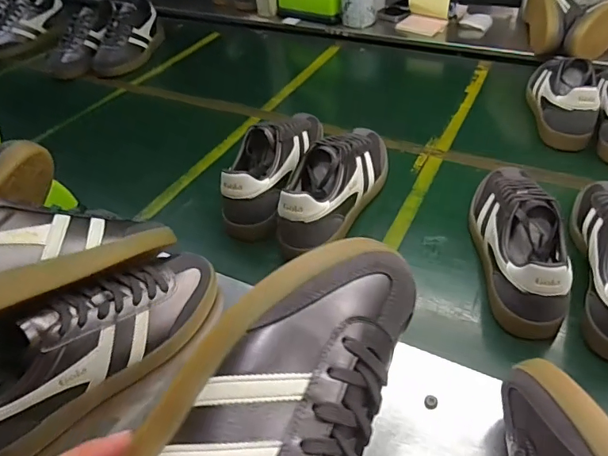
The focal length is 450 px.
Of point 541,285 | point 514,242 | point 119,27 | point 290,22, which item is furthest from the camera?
point 290,22

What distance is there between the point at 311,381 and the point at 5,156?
410 millimetres

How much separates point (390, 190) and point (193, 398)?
1.626 feet

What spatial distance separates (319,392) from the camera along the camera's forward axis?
0.236m

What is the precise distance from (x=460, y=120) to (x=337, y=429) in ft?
2.339

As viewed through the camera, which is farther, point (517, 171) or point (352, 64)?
point (352, 64)

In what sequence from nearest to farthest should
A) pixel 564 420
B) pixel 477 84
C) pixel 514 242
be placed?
pixel 564 420, pixel 514 242, pixel 477 84

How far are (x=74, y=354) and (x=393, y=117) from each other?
0.997 m

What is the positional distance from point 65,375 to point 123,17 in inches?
36.79

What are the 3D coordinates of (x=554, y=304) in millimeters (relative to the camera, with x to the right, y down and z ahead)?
(257, 79, 442)

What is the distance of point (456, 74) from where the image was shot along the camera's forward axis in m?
1.103

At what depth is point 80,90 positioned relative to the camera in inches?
41.65

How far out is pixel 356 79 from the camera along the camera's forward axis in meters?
1.177

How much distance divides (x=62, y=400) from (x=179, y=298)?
0.130 m

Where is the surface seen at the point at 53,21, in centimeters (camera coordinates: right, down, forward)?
(-67.8, -56.5, 128.3)

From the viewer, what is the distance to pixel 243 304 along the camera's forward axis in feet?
0.873

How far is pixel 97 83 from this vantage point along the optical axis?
1062 millimetres

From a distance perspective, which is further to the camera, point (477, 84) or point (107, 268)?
point (477, 84)

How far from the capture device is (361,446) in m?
0.251

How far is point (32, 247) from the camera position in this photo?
0.411 m

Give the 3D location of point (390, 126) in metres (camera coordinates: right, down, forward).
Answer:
(0.239, -0.278, 1.216)

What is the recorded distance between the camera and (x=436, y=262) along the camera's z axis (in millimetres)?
560

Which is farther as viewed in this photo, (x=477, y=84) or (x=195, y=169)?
(x=477, y=84)
